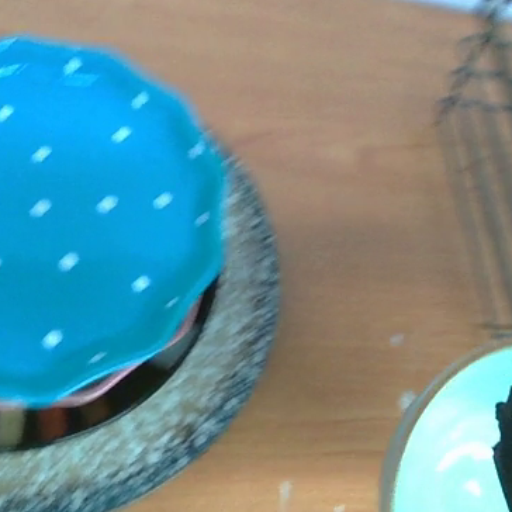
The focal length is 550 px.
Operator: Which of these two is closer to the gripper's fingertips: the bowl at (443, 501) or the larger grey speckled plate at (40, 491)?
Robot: The bowl
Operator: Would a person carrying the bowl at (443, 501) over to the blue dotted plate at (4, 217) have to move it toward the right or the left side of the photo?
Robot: Left
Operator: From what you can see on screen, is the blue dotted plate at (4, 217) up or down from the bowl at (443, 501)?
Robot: Up
